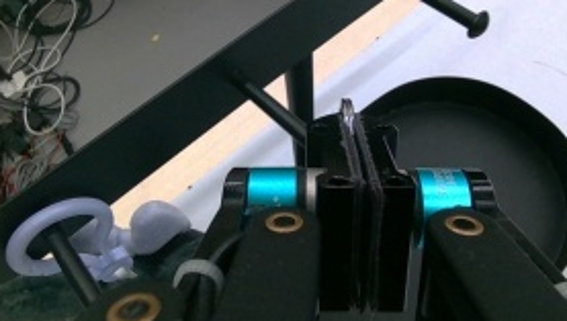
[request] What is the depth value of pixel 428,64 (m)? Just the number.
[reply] 0.354
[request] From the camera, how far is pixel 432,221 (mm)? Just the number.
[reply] 72
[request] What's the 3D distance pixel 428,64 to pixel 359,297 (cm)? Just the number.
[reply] 30.6
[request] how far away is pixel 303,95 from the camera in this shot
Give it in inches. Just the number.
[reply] 7.3
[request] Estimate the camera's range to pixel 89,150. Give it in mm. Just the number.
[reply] 117
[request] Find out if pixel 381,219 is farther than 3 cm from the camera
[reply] yes
